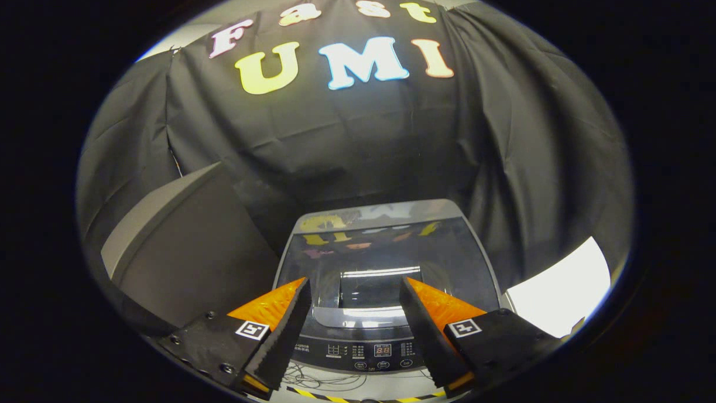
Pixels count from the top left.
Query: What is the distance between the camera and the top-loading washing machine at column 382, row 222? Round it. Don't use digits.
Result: sixteen inches
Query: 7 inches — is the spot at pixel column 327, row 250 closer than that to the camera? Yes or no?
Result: no
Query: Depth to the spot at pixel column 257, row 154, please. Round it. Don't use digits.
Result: thirty-one inches
